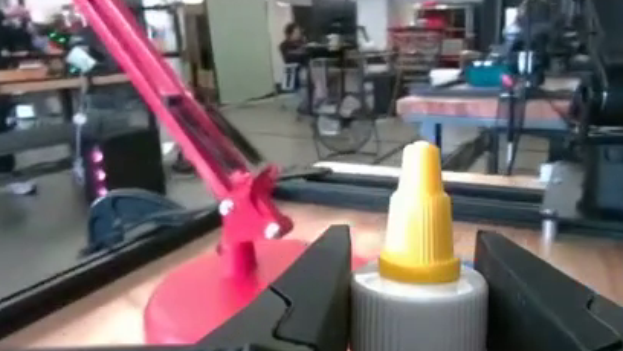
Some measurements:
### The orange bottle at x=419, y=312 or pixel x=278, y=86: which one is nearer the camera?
the orange bottle at x=419, y=312

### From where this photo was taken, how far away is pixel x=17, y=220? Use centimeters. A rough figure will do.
334 centimeters

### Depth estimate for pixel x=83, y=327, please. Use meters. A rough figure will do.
0.35 meters

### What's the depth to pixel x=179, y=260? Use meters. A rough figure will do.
0.45 meters

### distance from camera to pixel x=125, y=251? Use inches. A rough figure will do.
17 inches

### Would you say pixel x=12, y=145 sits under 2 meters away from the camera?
no

